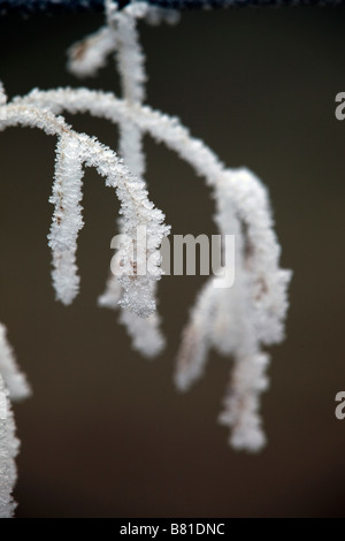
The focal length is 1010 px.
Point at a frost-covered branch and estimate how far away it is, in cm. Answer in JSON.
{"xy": [254, 254], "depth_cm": 18.2}
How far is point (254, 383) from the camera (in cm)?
20.1
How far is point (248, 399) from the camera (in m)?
0.204
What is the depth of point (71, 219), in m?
0.156
